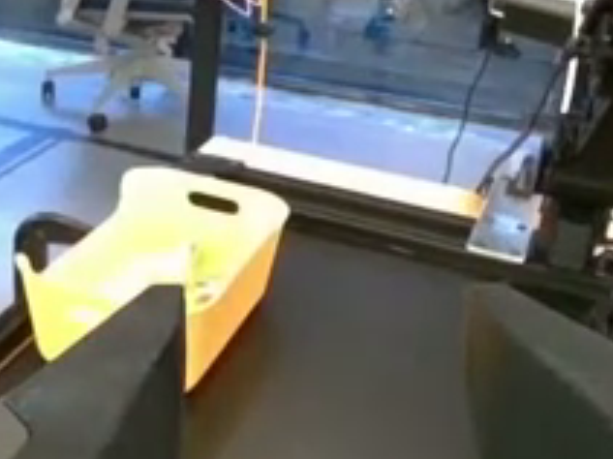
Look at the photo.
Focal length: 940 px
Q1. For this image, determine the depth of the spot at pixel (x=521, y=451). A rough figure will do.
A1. ~0.09m

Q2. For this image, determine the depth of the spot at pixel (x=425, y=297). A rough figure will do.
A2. ~0.79m

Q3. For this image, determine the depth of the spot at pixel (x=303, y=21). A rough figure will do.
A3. ~3.71m

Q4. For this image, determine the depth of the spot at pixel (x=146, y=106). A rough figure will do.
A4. ~3.41m

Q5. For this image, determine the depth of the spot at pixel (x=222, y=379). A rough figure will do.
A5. ~0.66m

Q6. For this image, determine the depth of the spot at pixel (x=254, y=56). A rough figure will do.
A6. ~3.44m

